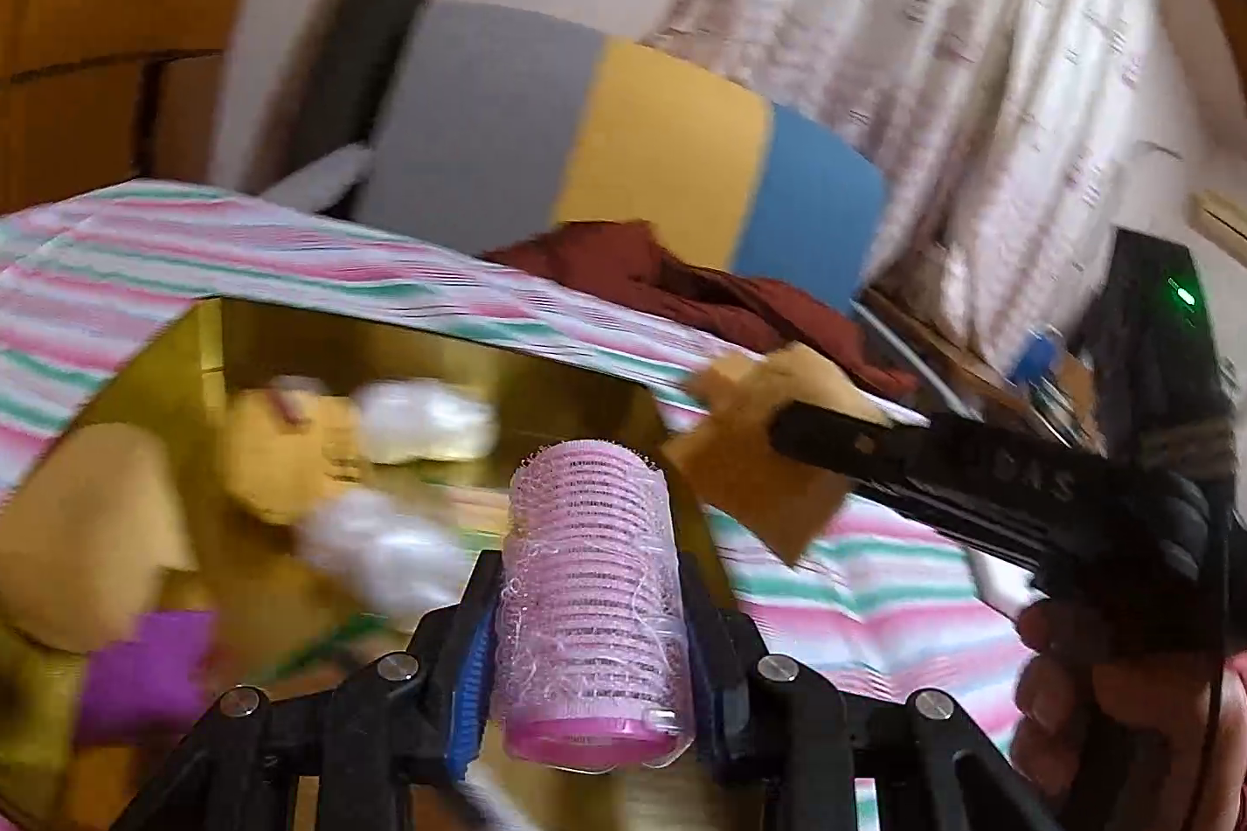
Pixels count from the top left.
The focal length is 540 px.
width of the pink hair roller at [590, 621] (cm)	3.4
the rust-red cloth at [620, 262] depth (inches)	25.6
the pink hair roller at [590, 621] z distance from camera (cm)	8.8
